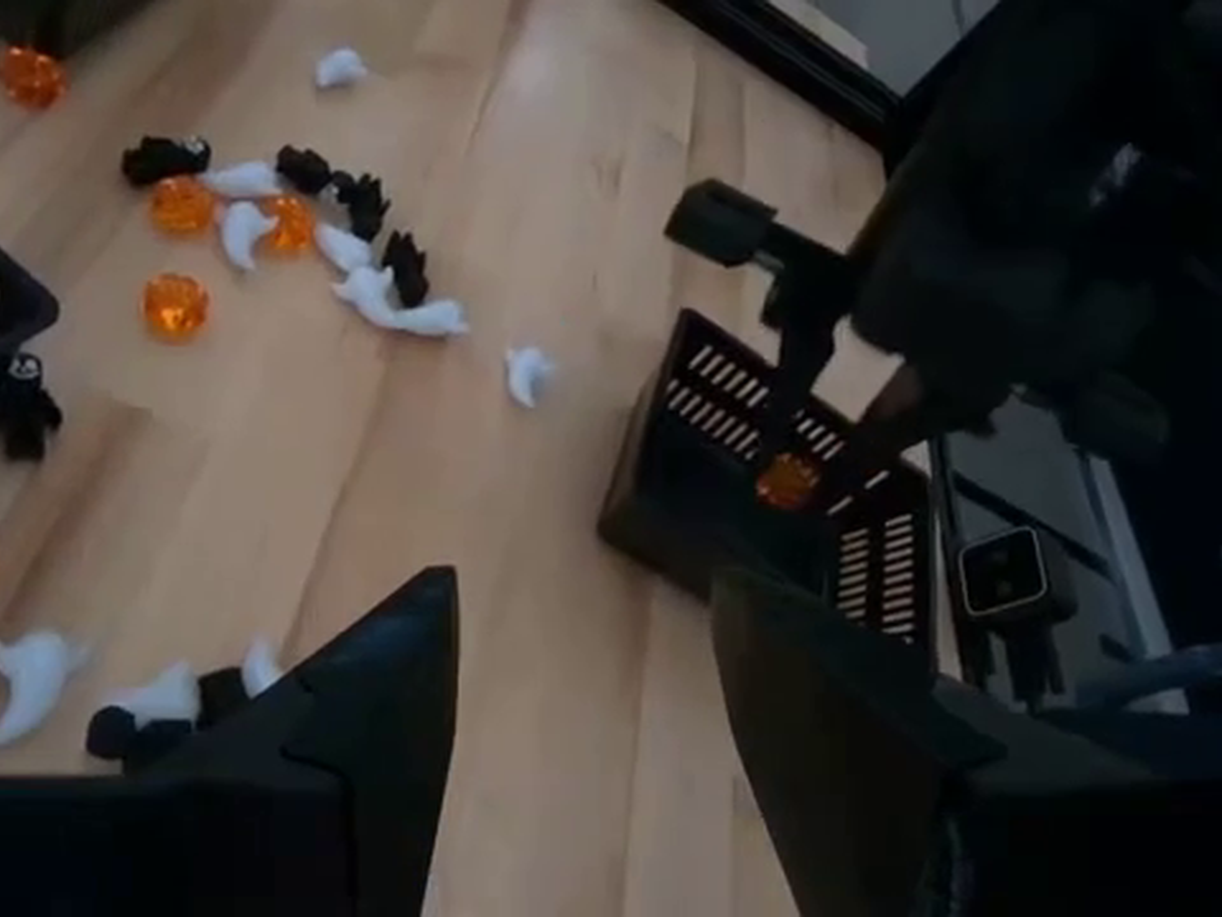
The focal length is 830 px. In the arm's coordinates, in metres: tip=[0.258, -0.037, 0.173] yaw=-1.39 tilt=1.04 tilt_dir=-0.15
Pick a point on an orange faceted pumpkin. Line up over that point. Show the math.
Orange faceted pumpkin: pixel (790, 480)
Spot straight below the gripper: (267, 844)
Gap right in the picture ≈ 0.182 m
Gap up in the picture ≈ 0.150 m
Picture right, in the arm's axes = (cos(yaw), sin(yaw)) = (cos(-1.39), sin(-1.39)) = (0.180, -0.984)
Picture up, in the arm's axes = (-sin(yaw), cos(yaw)) = (0.984, 0.180)
Move = gap right × picture right + gap up × picture up = 0.182 × (0.180, -0.984) + 0.150 × (0.984, 0.180) = (0.180, -0.152) m
Goal = tip + move = (0.258, -0.037) + (0.180, -0.152) = (0.438, -0.189) m
Distance to move = √(0.180² + (-0.152)²) = 0.236 m
Already lined up (within 0.02 m)? 0.236 ≥ 0.02, so no
